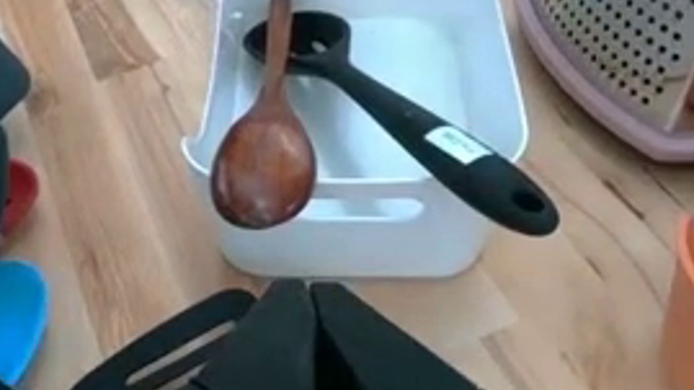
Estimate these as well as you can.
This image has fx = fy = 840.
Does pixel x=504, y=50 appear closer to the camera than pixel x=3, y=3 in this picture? Yes
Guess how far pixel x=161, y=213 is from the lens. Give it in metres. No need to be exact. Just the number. 0.42
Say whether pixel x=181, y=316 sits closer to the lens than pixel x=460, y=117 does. Yes
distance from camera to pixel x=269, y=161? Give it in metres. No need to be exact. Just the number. 0.32
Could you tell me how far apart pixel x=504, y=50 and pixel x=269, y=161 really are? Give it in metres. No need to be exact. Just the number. 0.12
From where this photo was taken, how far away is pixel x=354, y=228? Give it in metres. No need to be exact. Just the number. 0.36
